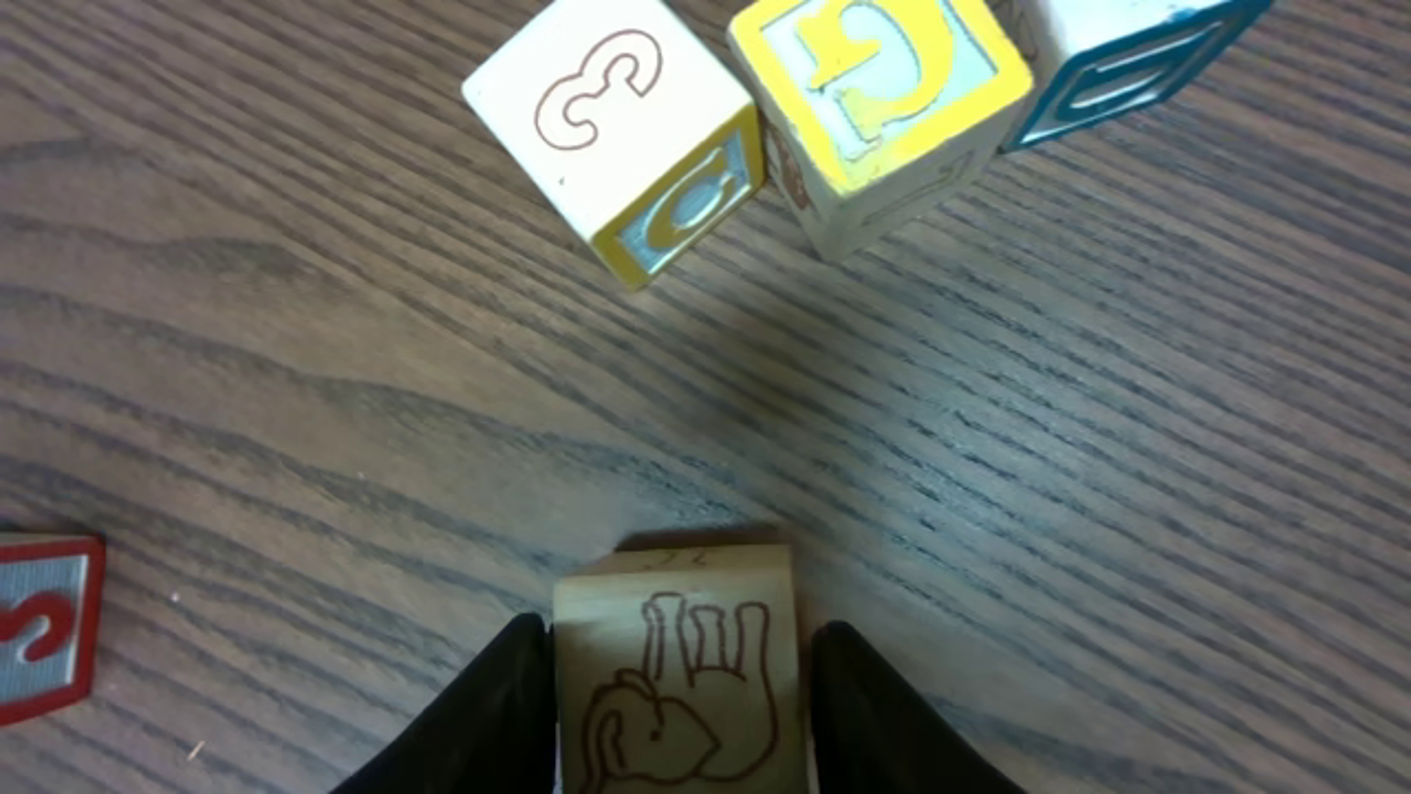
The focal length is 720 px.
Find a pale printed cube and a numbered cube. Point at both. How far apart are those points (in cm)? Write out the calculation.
Pale printed cube: at (1114, 51), depth ≈ 9.1 cm
Numbered cube: at (605, 95), depth ≈ 9.4 cm
Offset across the image ≈ 6.6 cm
Depth offset = 9.4 − 9.1 = 0.3 cm
Straight-line distance = √(offset across the image² + depth offset²) = √(6.6² + 0.3²) = 6.6 cm
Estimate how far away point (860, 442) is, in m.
0.116
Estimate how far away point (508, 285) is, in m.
0.127
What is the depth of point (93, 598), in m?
0.128
